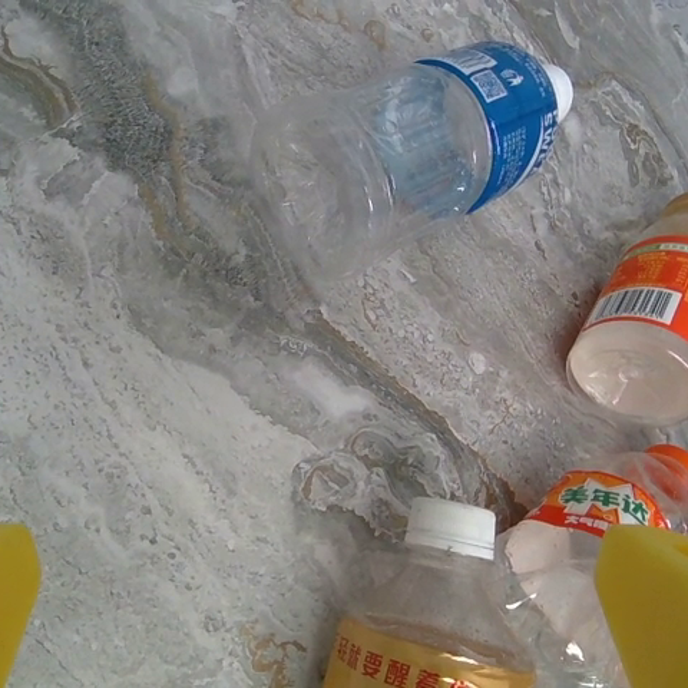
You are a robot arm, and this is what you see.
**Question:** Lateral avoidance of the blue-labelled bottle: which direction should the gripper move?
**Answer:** left

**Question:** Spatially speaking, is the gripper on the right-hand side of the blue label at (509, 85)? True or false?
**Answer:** false

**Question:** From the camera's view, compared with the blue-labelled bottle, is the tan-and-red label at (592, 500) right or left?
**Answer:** right

